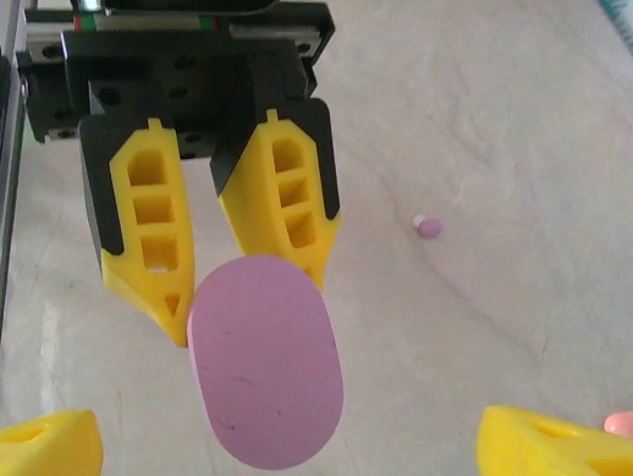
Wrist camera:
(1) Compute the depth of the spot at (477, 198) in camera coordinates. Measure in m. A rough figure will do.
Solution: 0.49 metres
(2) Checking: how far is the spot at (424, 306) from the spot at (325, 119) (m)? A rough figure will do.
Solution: 0.30 metres
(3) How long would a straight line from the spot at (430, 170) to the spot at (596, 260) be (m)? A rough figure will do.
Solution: 0.18 metres
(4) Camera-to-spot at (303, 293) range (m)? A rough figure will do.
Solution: 0.14 metres
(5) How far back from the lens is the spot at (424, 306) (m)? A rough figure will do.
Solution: 0.43 metres
